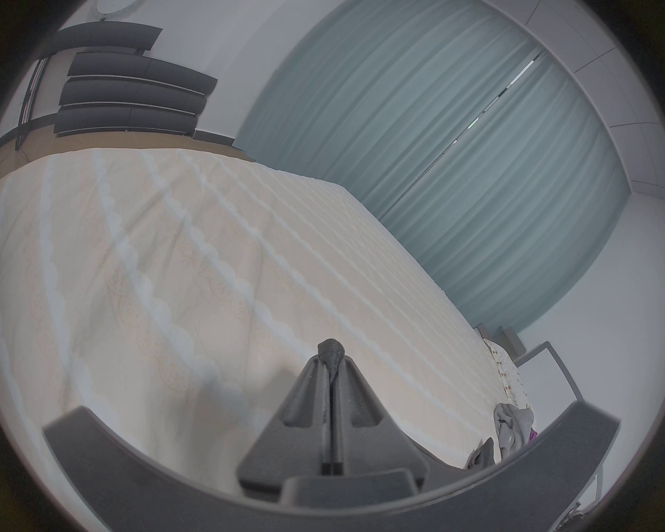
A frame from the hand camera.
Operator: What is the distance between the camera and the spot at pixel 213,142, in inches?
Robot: 57.9 inches
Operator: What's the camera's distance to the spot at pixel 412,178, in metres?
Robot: 1.126 metres
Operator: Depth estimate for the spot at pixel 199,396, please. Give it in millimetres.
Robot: 84 millimetres
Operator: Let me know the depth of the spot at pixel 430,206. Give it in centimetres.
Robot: 114.0 centimetres
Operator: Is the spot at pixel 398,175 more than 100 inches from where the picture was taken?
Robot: no
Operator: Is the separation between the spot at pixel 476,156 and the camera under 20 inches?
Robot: no
